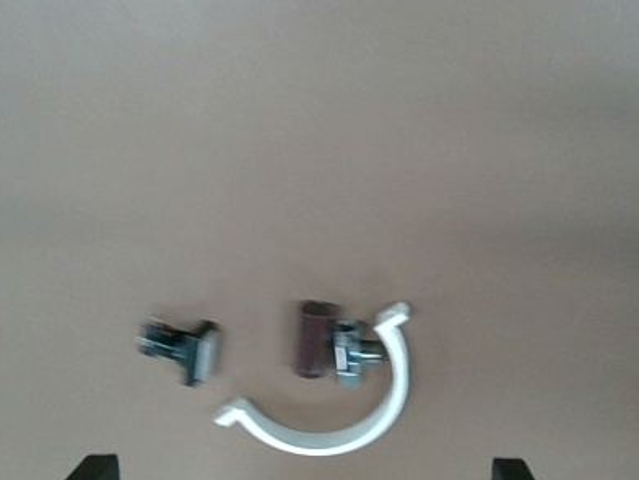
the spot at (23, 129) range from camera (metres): 0.516
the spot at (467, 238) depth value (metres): 0.508
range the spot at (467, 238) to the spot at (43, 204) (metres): 0.354
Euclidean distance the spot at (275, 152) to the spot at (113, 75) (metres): 0.138
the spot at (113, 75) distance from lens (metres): 0.496
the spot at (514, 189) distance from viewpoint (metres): 0.492
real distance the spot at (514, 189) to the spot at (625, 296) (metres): 0.134
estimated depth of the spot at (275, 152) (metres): 0.502
